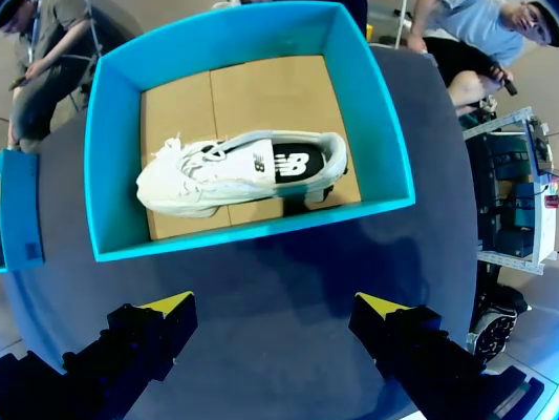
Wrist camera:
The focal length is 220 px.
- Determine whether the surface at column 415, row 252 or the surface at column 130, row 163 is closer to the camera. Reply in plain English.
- The surface at column 130, row 163, by the look of it.
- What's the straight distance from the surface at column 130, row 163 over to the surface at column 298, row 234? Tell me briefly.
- Somewhere around 11.7 in.
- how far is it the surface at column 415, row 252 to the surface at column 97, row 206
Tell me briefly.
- Roughly 19.9 in in a straight line.
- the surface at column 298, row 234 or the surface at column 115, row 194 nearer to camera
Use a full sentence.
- The surface at column 115, row 194 is closer to the camera.
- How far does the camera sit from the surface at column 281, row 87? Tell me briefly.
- I'd estimate 13.3 in.
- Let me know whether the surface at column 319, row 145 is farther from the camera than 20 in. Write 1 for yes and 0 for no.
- 0
